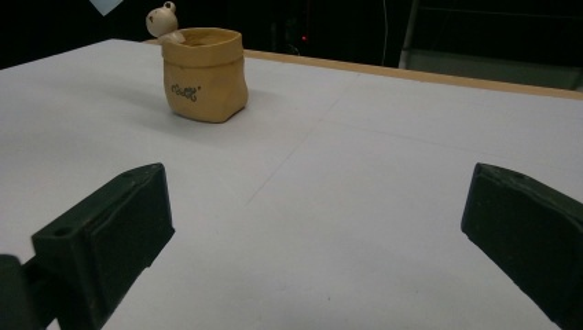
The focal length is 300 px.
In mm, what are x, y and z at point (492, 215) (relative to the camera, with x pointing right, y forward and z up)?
(54, 79, -13)

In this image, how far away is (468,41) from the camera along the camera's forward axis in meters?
1.397

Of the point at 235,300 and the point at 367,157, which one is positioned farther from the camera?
the point at 367,157

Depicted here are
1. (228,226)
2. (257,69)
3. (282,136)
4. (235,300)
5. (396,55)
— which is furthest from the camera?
(396,55)

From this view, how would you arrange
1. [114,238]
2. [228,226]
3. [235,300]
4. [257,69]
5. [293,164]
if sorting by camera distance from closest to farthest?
[114,238] < [235,300] < [228,226] < [293,164] < [257,69]

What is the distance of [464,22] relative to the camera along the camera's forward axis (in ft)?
4.478

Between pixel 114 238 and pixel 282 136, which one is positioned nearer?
pixel 114 238

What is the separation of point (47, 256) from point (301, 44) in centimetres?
207.2

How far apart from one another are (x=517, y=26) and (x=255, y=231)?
1.625m

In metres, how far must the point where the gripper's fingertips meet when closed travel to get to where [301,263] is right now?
0.073

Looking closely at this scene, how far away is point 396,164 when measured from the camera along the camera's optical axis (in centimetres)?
24.1

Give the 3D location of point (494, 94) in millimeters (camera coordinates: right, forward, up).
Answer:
(232, 337, 82)

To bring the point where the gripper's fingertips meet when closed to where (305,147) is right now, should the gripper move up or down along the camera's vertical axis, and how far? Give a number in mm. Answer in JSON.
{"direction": "up", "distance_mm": 24}

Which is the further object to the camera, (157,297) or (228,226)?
(228,226)

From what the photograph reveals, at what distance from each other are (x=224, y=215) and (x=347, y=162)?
10.6cm

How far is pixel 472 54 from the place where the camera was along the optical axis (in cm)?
141.5

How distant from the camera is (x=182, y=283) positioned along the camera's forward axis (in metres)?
0.159

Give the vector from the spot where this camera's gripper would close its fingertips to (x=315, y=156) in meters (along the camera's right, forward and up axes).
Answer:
(0.012, 0.141, 0.016)

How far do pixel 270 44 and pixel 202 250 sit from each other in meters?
1.654

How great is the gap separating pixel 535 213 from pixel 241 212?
0.162 meters

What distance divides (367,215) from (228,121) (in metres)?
0.177

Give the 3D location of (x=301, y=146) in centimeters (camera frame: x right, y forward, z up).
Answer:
(1.0, 26.6, 1.7)

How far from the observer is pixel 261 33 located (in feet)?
5.196

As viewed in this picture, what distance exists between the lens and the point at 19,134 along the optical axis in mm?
296

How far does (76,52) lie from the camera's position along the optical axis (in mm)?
522

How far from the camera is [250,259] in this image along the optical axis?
0.171 m

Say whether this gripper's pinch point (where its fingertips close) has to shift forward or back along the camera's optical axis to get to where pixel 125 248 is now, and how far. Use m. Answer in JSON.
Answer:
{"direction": "back", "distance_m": 0.046}
